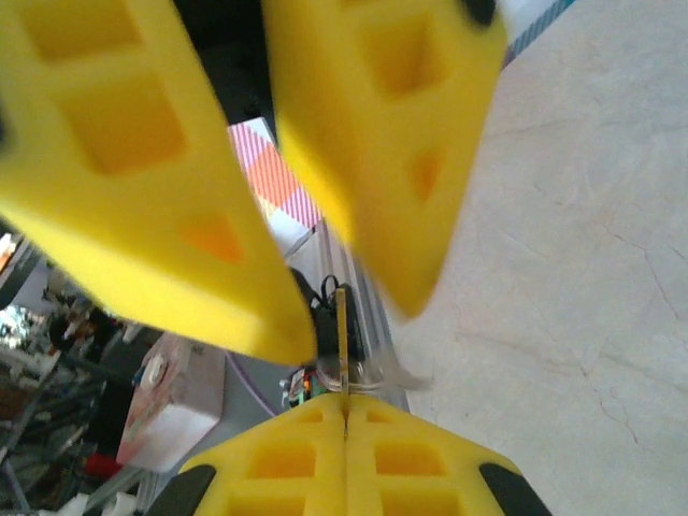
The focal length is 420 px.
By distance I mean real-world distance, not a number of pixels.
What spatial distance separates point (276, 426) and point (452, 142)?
0.056 meters

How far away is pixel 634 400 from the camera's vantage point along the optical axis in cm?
26.6

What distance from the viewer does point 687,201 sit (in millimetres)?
304

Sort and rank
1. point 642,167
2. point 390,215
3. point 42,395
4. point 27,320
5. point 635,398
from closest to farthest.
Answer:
point 390,215 < point 635,398 < point 642,167 < point 42,395 < point 27,320

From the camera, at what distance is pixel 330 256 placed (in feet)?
2.217

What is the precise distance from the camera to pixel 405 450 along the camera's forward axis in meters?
0.071

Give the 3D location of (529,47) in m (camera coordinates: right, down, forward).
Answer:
(0.254, -0.282, 0.557)

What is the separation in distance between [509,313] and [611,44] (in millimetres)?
319

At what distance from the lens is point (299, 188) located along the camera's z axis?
73.8 cm

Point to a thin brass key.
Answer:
(341, 344)

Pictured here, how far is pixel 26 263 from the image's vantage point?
0.889 meters

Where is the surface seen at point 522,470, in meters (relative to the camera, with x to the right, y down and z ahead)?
(0.129, 0.148, 0.294)

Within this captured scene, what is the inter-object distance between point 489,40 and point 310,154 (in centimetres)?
3.4

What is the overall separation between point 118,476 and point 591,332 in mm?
865

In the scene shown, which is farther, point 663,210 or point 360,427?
point 663,210

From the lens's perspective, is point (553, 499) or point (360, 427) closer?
point (360, 427)

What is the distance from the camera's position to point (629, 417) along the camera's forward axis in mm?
263

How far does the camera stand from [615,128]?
38.5 centimetres
